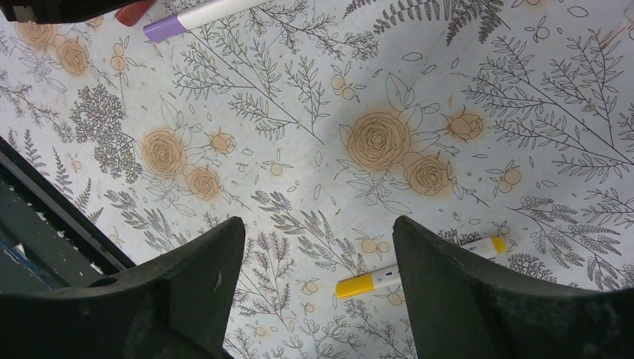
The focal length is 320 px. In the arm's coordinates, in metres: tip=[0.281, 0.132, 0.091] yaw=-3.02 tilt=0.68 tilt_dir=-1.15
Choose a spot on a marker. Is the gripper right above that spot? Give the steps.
Marker: at (181, 20)
Going straight down, the gripper lands at: (347, 181)
Offset right in the picture ≈ -0.115 m
Offset up in the picture ≈ 0.112 m
Picture right, in the arm's axes = (cos(yaw), sin(yaw)) = (cos(-3.02), sin(-3.02)) = (-0.993, -0.121)
Picture up, in the arm's axes = (-sin(yaw), cos(yaw)) = (0.121, -0.993)
Move = offset right · picture right + offset up · picture up = -0.115 · (-0.993, -0.121) + 0.112 · (0.121, -0.993) = (0.128, -0.097) m
Goal = tip + move = (0.281, 0.132) + (0.128, -0.097) = (0.409, 0.035) m
Length of the move = √(0.128² + (-0.097)²) = 0.161 m
Lined up (within 0.02 m)? 0.161 ≥ 0.02, so no
